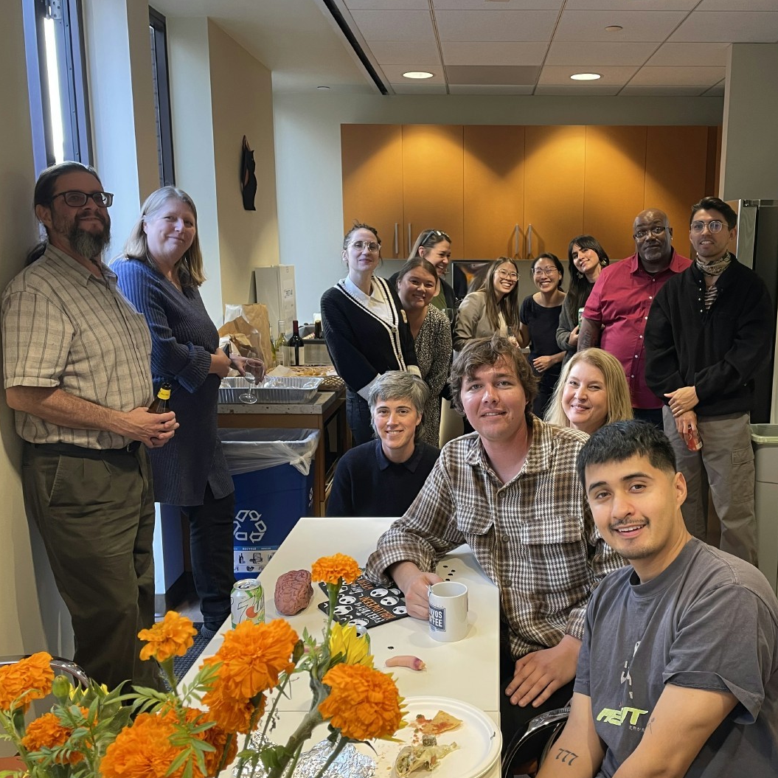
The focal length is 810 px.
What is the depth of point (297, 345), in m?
4.97
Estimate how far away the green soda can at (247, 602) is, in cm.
155.0
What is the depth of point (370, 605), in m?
1.73
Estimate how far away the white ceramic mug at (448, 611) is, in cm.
156.0
